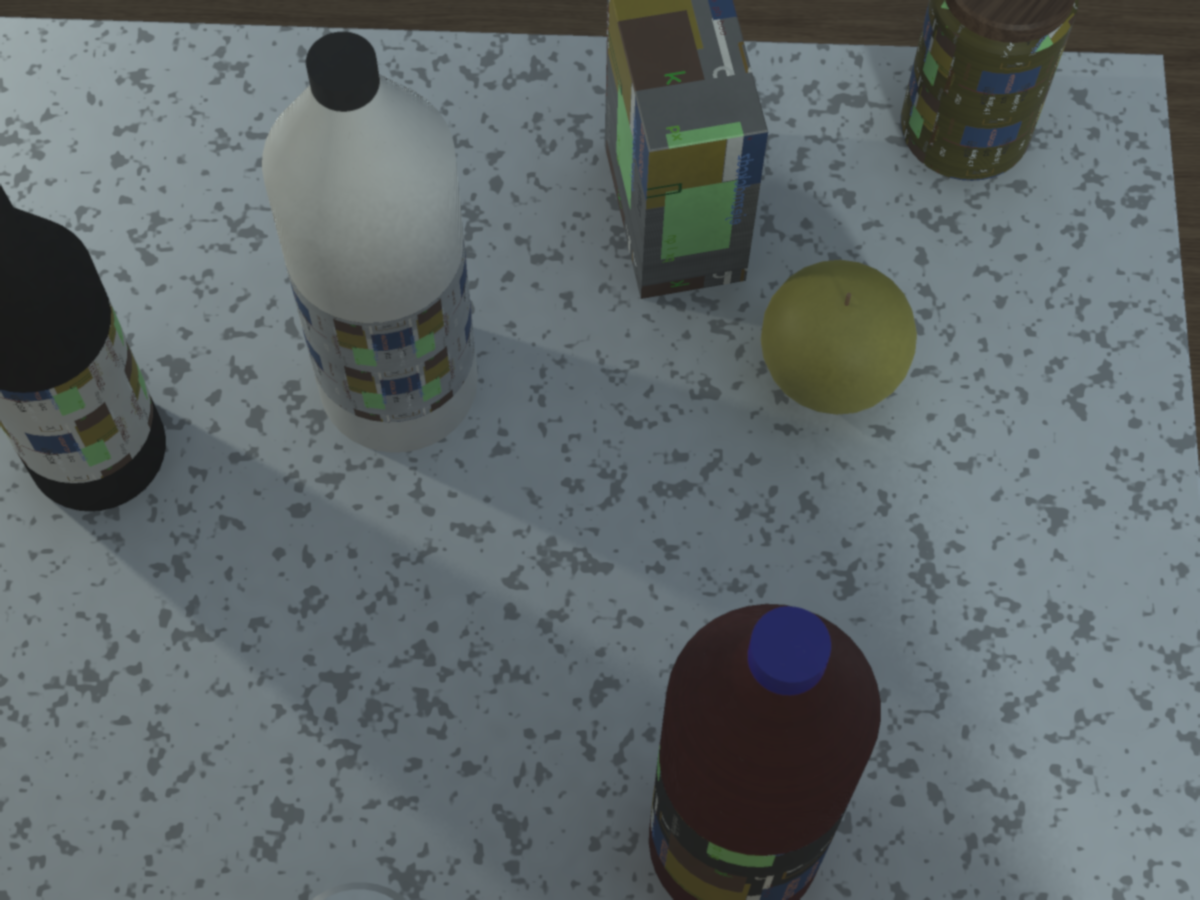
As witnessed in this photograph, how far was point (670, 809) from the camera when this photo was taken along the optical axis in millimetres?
942

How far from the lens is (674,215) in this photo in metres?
1.125

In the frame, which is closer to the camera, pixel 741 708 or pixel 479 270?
pixel 741 708

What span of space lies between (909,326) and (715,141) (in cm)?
15.4

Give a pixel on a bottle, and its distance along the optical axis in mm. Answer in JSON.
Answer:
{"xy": [374, 249], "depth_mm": 961}

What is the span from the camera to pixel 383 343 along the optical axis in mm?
1045

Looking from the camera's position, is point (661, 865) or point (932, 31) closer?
point (661, 865)

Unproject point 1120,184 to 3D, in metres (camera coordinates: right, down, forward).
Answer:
(0.302, -0.154, 1.239)

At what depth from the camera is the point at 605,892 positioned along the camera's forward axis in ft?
3.513

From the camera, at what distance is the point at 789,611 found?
80.3 cm

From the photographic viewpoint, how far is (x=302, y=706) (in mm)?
1108

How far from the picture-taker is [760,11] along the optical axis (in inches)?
94.57

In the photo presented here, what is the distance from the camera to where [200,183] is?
4.048 feet

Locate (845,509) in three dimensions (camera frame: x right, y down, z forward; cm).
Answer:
(13.3, 3.2, 115.6)

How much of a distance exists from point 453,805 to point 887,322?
337 millimetres

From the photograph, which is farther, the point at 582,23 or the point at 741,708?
the point at 582,23

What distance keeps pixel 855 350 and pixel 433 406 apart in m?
0.224

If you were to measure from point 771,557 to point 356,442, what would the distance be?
0.235 metres
